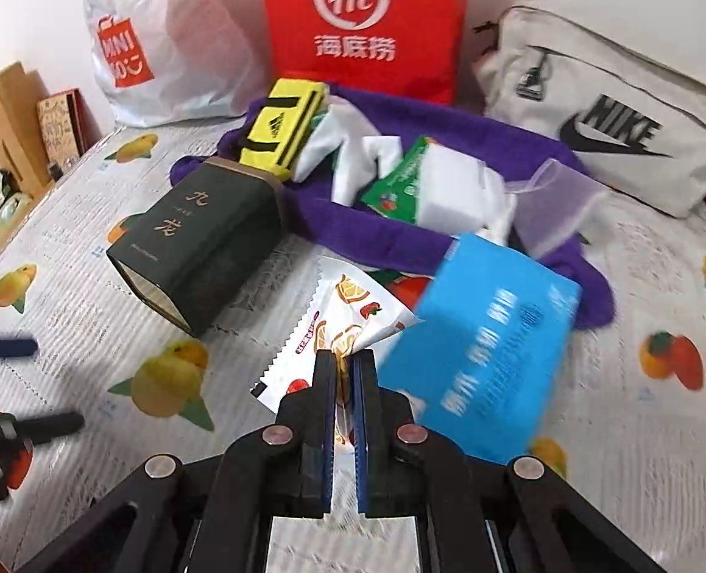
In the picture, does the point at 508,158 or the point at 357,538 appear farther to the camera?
the point at 508,158

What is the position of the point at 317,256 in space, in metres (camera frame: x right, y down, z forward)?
(-0.028, -0.024, 0.295)

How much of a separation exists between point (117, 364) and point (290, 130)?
245 mm

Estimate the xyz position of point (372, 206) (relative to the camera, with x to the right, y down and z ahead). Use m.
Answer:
(0.016, -0.067, 0.306)

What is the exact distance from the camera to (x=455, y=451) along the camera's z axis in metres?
0.074

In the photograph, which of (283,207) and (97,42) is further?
(97,42)

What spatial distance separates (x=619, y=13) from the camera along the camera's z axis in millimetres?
314

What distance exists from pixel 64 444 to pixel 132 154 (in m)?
0.366

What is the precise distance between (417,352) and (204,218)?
16.2 centimetres

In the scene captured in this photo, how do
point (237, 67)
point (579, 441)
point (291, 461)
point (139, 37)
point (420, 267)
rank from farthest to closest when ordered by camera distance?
point (237, 67) > point (139, 37) > point (420, 267) > point (579, 441) > point (291, 461)

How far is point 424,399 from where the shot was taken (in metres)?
0.165

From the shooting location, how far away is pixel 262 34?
444mm

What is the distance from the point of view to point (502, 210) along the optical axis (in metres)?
0.284

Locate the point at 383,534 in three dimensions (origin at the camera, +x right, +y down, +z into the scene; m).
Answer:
(0.017, 0.137, 0.173)

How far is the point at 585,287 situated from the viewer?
0.240m

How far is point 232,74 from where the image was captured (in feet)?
1.313

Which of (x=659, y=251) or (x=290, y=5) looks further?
(x=290, y=5)

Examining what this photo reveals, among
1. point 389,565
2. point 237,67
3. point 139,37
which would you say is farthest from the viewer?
point 237,67

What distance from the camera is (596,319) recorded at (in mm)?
245

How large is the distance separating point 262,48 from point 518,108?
347mm

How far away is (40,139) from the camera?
0.642 m

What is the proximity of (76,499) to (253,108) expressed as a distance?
0.416 meters

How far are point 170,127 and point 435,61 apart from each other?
35.9cm
